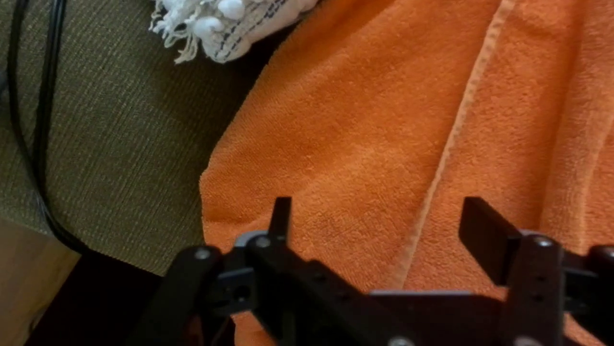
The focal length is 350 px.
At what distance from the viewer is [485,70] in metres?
0.206

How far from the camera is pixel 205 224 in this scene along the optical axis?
0.887ft

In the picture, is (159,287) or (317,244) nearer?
(159,287)

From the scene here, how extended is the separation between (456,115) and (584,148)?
6.9 cm

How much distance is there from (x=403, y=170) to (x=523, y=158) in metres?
0.068

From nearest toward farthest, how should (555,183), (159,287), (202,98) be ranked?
(159,287), (555,183), (202,98)

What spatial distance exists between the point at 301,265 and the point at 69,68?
249 millimetres

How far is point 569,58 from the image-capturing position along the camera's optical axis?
198mm

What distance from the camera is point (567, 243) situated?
172 mm

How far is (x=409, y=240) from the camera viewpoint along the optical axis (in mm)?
200

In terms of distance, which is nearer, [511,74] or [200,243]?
[511,74]

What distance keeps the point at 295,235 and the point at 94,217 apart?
171mm

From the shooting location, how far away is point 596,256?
11.0 cm

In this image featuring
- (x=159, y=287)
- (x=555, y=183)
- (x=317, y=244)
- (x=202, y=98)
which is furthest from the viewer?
(x=202, y=98)

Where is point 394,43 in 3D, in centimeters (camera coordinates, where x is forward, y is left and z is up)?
(23.2, -5.6, 8.6)

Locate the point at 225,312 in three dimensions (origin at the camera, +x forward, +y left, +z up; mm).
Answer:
(114, 27, -45)

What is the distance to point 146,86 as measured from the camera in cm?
27.2

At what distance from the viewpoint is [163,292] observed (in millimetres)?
93

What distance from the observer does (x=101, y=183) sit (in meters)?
0.272

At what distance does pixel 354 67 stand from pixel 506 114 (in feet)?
0.319

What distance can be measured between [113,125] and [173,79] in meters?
0.058

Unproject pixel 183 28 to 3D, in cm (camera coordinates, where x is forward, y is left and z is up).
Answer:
(21.6, 7.8, 9.0)

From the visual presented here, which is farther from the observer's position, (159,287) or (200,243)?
(200,243)
